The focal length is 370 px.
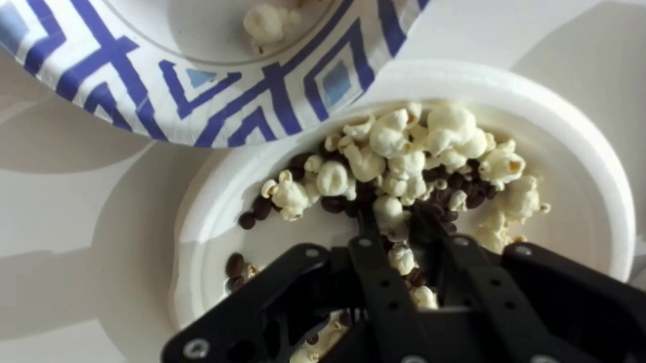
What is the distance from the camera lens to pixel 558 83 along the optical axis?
158mm

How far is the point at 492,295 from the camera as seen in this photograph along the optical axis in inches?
3.63

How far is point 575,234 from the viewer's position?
6.86 inches

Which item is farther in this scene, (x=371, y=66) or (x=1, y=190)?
(x=1, y=190)

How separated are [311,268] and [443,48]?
0.104 m

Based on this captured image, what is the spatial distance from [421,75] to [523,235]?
0.101 meters

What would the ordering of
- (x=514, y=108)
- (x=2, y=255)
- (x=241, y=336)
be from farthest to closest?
(x=2, y=255)
(x=514, y=108)
(x=241, y=336)

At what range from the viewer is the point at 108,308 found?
200 mm

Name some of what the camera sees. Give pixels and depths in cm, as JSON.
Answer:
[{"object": "patterned bowl", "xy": [277, 103], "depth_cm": 12.6}]

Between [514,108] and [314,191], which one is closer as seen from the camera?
[514,108]

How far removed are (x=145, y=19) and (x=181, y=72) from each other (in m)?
0.025

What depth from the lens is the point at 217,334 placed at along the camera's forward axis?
0.284ft

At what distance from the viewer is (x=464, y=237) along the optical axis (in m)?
0.129

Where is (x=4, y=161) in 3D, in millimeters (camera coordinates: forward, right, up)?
(163, -141, 10)

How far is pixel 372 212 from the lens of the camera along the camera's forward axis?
157 millimetres

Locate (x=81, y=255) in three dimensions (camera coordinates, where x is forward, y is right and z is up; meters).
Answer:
(0.185, -0.122, -0.036)

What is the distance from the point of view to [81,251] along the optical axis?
0.185 m
